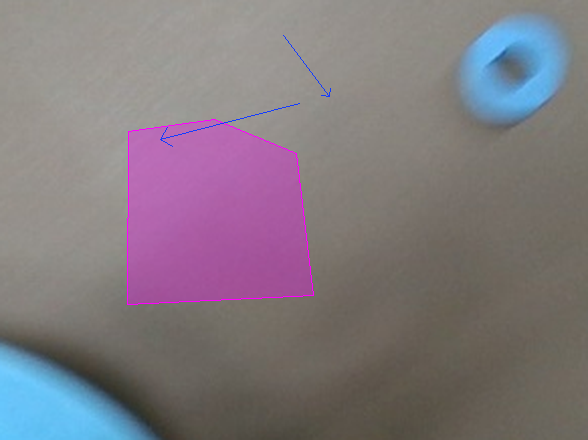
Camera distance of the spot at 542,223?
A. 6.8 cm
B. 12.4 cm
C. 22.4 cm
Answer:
C
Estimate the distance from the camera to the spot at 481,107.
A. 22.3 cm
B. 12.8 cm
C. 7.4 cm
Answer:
A
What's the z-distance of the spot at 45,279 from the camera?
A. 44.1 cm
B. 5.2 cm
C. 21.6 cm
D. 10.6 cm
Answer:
C
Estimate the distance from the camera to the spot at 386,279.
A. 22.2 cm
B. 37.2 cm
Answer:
A
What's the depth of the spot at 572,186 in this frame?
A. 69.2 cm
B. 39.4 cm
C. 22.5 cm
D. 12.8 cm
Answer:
C
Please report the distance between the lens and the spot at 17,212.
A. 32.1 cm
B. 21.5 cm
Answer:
B
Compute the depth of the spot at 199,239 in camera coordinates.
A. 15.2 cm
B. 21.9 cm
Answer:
B
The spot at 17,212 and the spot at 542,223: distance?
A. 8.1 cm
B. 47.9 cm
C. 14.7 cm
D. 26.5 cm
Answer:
C
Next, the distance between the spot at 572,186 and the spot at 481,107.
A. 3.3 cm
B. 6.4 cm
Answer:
A
